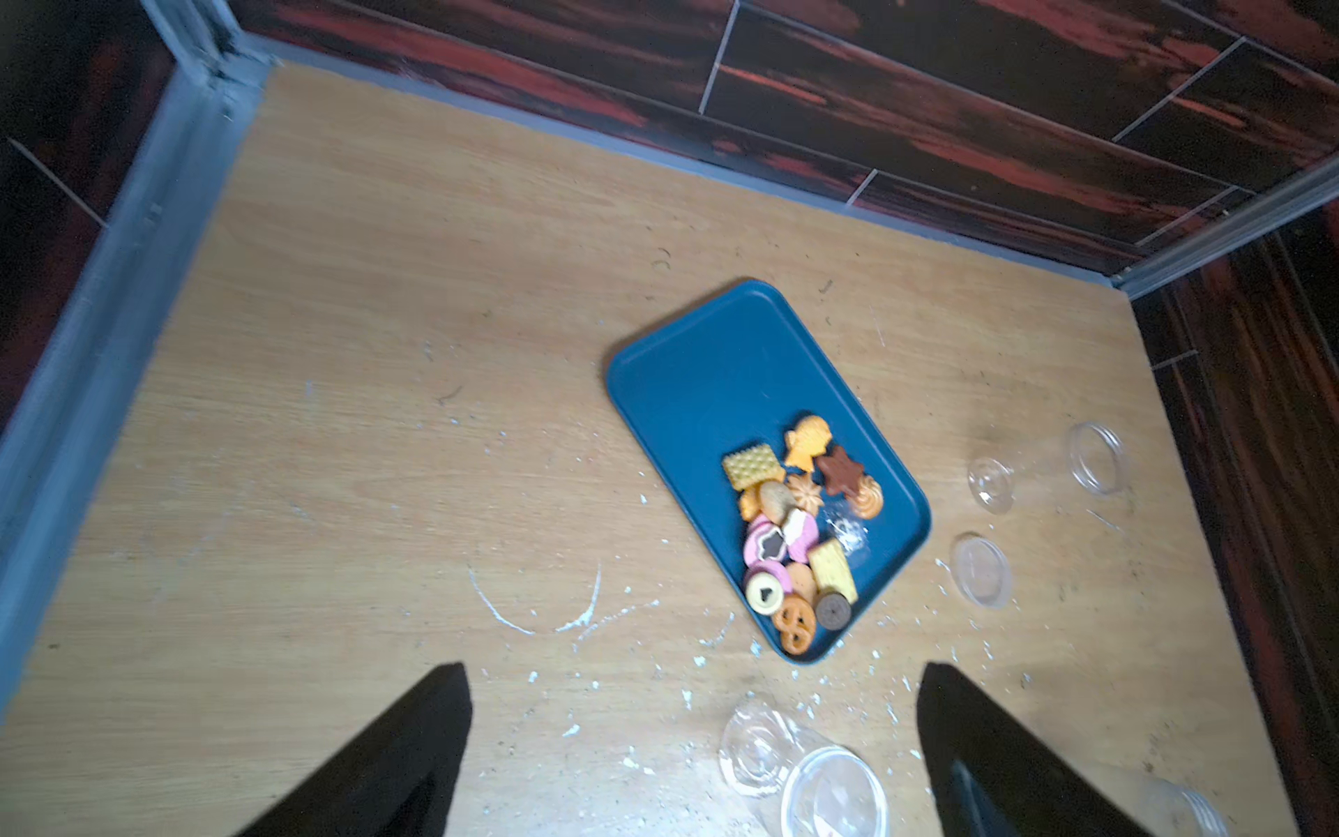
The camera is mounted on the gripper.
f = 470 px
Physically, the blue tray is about 31 cm in length.
